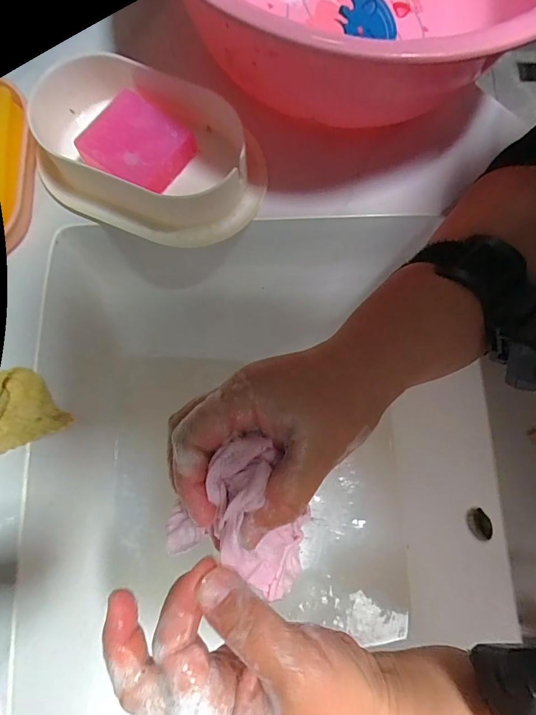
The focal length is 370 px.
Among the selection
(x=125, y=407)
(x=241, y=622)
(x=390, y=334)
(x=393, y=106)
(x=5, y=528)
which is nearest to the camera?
(x=241, y=622)

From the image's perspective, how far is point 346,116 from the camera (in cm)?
27.5

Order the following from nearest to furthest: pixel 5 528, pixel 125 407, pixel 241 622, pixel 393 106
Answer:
pixel 241 622
pixel 5 528
pixel 393 106
pixel 125 407

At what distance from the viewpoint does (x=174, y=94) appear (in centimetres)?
27.5

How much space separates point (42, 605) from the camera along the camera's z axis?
0.262 metres

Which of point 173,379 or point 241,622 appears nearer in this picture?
point 241,622

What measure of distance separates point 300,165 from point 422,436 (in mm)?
267

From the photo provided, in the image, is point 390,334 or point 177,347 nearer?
point 390,334

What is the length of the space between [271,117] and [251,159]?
4.5 cm

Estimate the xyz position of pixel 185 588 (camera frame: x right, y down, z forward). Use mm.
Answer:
(-38, 106, 169)

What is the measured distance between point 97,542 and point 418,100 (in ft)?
1.434

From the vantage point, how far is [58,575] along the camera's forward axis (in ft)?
0.911

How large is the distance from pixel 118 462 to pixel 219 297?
18.2 centimetres

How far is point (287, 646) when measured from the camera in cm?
15.6

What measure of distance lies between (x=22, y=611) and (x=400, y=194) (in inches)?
15.80

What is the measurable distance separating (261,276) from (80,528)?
0.260 metres

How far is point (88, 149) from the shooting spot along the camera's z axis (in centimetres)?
27.0

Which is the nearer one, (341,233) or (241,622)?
(241,622)

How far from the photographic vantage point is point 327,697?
152 mm

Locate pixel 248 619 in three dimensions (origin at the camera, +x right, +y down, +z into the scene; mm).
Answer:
(-8, 113, 160)

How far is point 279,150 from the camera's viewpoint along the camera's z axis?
13.36 inches

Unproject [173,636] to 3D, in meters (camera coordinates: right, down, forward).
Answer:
(-0.042, 0.124, 0.164)

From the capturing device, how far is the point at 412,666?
0.642 ft
